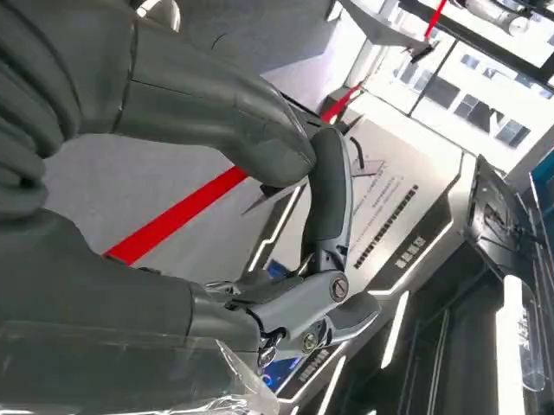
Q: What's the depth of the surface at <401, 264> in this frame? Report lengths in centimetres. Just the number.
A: 552.6
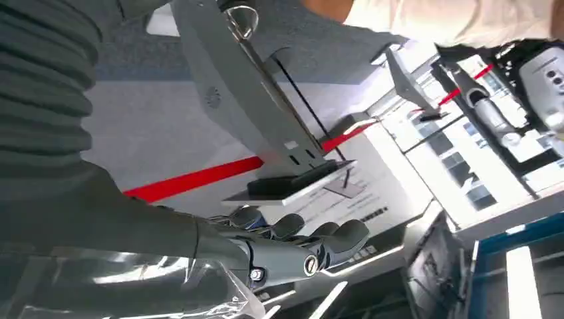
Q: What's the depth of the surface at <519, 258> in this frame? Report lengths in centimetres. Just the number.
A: 282.4
